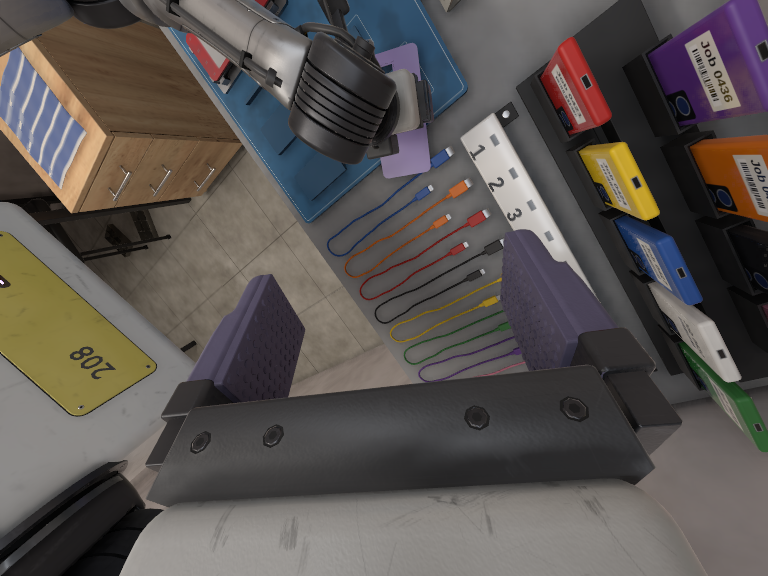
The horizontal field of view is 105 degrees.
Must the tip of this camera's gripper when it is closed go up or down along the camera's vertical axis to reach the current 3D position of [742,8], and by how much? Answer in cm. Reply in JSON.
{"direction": "up", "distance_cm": 16.8}

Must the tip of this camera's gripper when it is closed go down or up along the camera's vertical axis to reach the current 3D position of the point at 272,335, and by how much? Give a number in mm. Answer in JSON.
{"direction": "down", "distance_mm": 19}

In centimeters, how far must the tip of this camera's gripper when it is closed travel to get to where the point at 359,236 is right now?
42.3

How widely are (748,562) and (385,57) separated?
0.710 metres

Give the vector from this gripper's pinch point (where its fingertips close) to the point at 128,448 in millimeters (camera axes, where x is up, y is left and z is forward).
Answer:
(-138, 223, 124)

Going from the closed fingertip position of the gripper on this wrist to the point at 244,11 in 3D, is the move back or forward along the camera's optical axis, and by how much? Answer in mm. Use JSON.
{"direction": "forward", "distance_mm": 106}

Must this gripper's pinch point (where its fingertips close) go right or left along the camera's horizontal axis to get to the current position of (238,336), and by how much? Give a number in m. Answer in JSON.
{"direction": "left", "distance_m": 0.053}

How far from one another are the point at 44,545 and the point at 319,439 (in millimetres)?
293

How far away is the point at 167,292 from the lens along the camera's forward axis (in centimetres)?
205.1

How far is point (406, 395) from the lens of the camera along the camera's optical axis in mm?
65

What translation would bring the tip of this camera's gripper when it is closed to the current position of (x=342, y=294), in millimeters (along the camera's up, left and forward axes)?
(-35, 223, 1436)

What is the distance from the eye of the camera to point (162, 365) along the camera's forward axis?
0.306 meters

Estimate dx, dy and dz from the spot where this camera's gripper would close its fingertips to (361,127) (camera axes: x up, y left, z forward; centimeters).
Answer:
(13.0, 2.1, 10.9)

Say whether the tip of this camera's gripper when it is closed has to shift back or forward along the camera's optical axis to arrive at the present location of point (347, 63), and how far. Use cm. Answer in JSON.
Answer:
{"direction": "forward", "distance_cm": 7.7}

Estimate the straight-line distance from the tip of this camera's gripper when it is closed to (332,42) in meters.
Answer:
0.191

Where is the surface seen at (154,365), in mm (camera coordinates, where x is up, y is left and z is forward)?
(-79, 233, 300)

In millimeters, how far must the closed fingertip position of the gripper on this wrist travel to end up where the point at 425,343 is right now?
472

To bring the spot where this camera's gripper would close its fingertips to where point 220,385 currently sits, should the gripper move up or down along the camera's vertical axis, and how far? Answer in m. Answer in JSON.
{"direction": "down", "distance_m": 0.029}

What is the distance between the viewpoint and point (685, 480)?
1.277 ft

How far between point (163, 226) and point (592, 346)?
2.270 m
